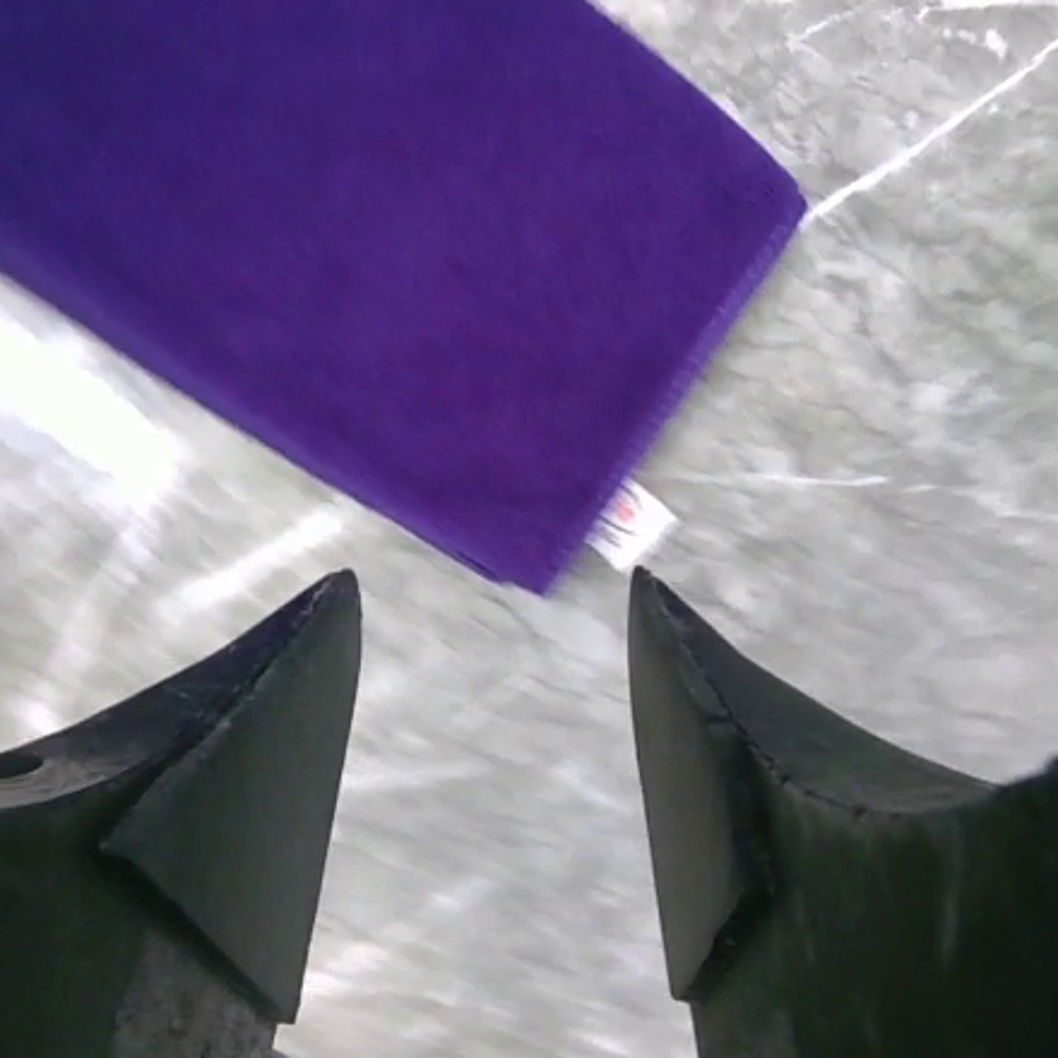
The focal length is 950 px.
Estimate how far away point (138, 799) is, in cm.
6.7
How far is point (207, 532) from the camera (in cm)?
27.5
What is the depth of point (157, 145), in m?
0.25
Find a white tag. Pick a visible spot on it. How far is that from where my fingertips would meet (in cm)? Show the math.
Where the fingertips would meet: at (490, 598), depth: about 14.9 cm
White tag: at (636, 520), depth: about 29.0 cm
Ahead = object depth - fingertip depth = 29.0 - 14.9 = 14.1 cm
Right of the fingertips: about 4.0 cm
Down from the fingertips: about -0.6 cm
Straight-line distance = sqrt(ahead^2 + right^2 + down^2) = sqrt(14.1^2 + 4.0^2 + (-0.6)^2) = 14.7 cm
